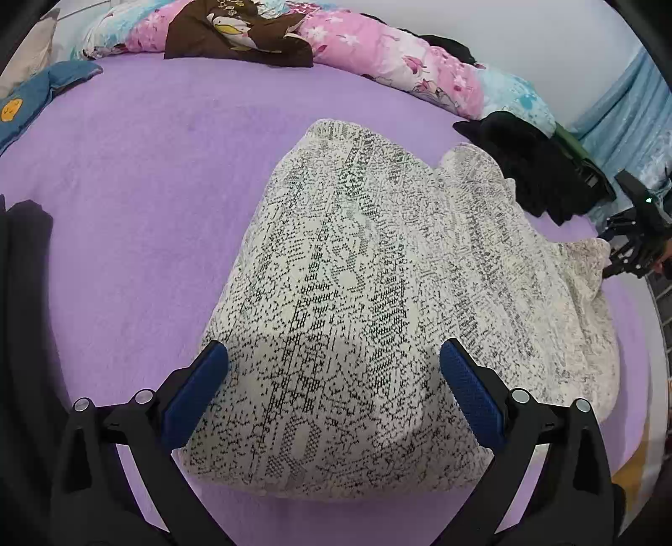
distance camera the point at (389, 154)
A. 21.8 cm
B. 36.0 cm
A
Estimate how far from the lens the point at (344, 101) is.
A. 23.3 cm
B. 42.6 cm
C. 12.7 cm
B
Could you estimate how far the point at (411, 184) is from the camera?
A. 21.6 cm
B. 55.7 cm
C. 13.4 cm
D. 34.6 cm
A
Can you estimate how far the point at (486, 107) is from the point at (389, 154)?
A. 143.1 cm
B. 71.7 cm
B
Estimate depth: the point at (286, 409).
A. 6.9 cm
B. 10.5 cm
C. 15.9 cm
B
